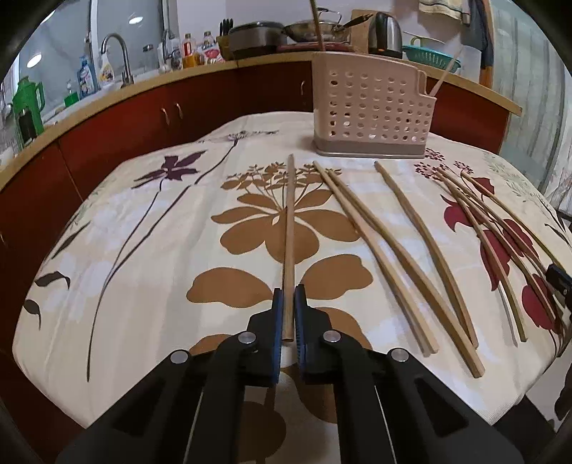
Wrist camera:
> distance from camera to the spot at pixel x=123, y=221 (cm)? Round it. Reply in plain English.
From where the picture was taken, the spot at pixel x=123, y=221 is about 21 cm away.
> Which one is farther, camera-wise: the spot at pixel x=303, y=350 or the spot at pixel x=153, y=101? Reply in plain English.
Comparing the spot at pixel x=153, y=101 and the spot at pixel x=303, y=350, the more distant object is the spot at pixel x=153, y=101.
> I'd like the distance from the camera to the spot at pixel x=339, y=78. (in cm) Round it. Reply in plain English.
Seen from the camera, the spot at pixel x=339, y=78 lies at a depth of 21 cm.
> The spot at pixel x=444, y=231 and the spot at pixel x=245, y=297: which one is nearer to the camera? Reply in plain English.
Of the spot at pixel x=245, y=297 and the spot at pixel x=444, y=231, the one nearer the lens is the spot at pixel x=245, y=297.
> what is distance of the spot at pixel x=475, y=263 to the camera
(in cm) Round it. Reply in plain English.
The z-distance from the camera to the spot at pixel x=475, y=263 is 14 cm.
